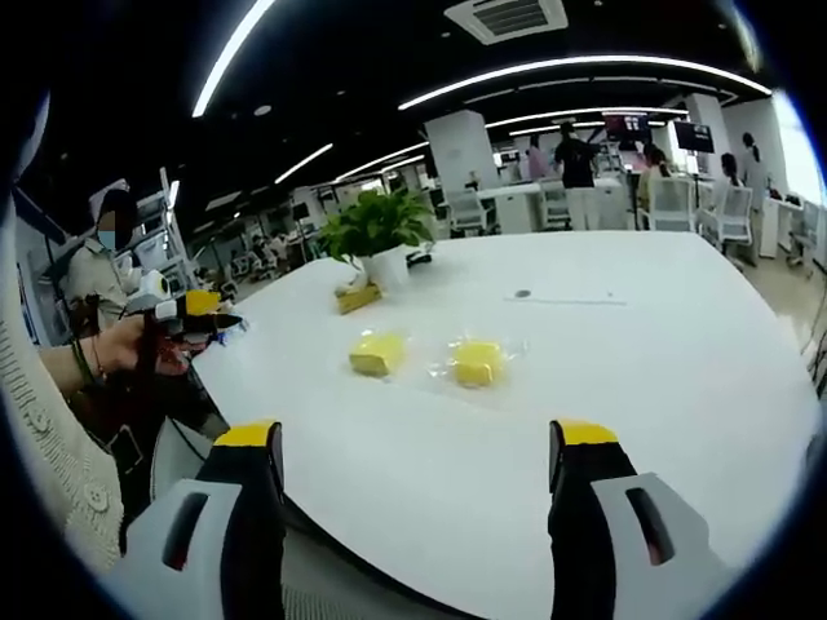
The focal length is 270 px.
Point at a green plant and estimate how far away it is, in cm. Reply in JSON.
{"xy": [383, 222], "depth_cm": 79.7}
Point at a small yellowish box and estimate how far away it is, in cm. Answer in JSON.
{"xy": [478, 361], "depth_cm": 39.7}
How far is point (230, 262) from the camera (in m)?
4.907
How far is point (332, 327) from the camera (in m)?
0.751
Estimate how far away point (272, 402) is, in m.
0.483
